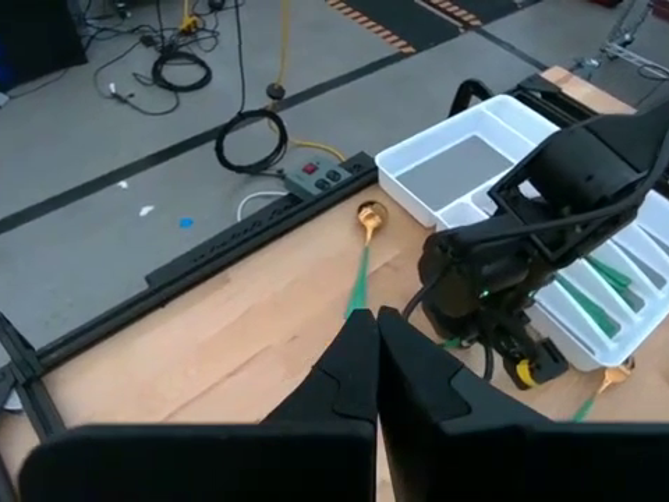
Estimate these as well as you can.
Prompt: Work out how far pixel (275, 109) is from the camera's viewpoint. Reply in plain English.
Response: Along the camera's viewing axis, pixel (275, 109) is 2081 millimeters out.

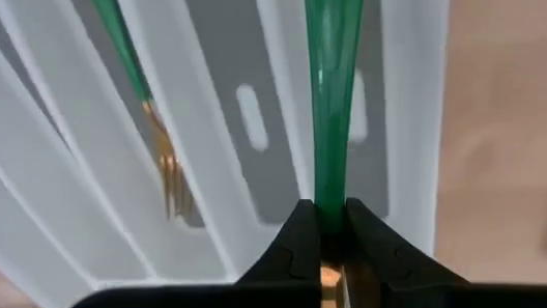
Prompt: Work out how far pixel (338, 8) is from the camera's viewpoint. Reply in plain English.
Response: Along the camera's viewing axis, pixel (338, 8) is 94 millimeters out.

